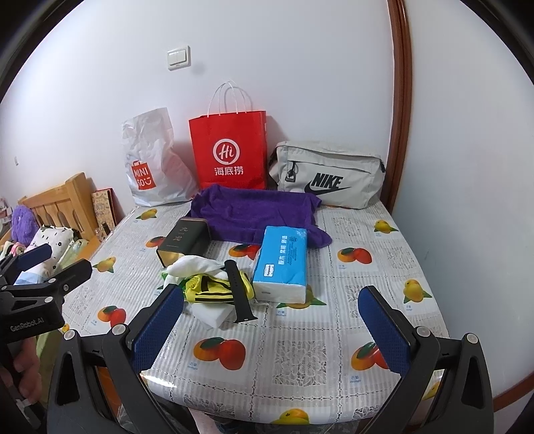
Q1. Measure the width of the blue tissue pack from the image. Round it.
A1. 0.09 metres.

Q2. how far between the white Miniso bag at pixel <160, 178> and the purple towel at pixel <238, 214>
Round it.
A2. 0.28 metres.

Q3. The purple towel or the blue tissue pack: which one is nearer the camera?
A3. The blue tissue pack.

